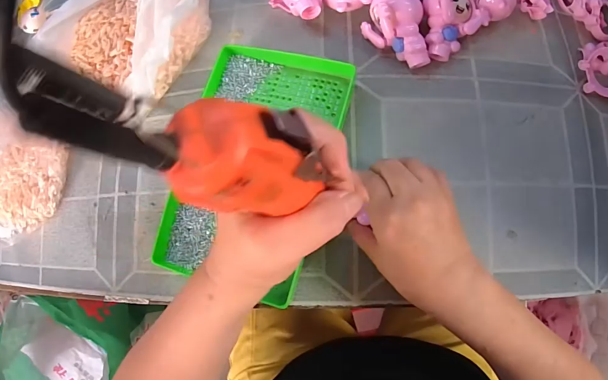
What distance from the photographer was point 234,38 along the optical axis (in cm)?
42.5

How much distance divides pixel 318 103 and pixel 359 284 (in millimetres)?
188

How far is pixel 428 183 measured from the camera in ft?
0.96

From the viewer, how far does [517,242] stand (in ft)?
1.12

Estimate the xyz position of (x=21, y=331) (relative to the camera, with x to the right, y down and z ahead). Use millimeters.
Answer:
(-579, 267, 567)

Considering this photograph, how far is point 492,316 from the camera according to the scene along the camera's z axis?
26.4cm

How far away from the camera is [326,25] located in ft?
1.36

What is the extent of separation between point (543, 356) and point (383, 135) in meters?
0.26

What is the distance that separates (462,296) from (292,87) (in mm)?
266

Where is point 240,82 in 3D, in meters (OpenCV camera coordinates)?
(-0.068, -0.118, 0.394)

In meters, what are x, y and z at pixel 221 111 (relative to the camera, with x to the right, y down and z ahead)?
(-0.025, -0.025, 0.113)

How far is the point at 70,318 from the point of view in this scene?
55.1 centimetres

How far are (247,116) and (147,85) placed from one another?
0.31 metres

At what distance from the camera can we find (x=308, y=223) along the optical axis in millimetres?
183

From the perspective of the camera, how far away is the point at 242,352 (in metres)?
0.48

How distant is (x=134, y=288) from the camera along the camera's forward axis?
387mm
